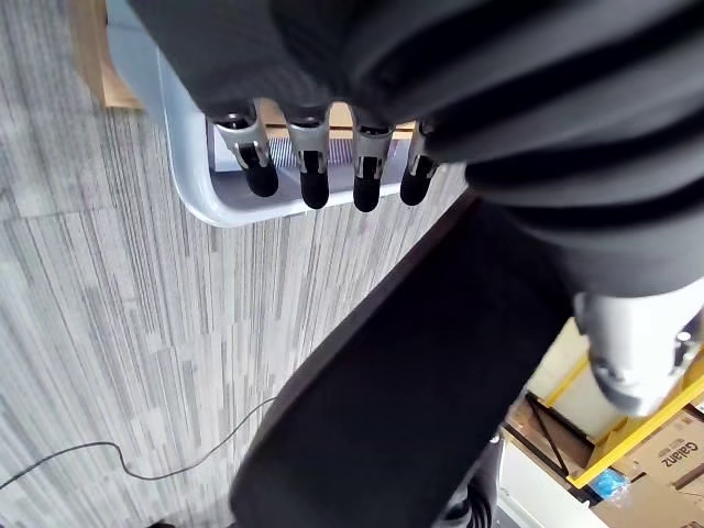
How far off is pixel [72, 25] from whoever took this picture? Reply in plain English.
=> Its depth is about 555 millimetres.
How far off is pixel [453, 394] from whoever took this picture? Reply in plain English.
=> Its depth is about 111 millimetres.
How far off is pixel [667, 318] from whoever took this picture? Reply in plain English.
=> Its depth is about 111 millimetres.
How far off is pixel [655, 199] from whoever took this picture? Reply in plain English.
=> Its depth is about 78 millimetres.
How far off is pixel [204, 330] from whoever took this picture? Reply in plain English.
=> Its depth is about 1118 millimetres.
How far off is pixel [218, 36] from whoever took this picture? Reply in plain English.
=> Its depth is about 71 millimetres.
How far off is pixel [195, 301] from whoever took this picture? Reply in plain English.
=> Estimated at 1036 millimetres.
What is the Euclidean distance between pixel [218, 36] and pixel [195, 301]? Reply in plain English.
=> Looks like 1076 millimetres.
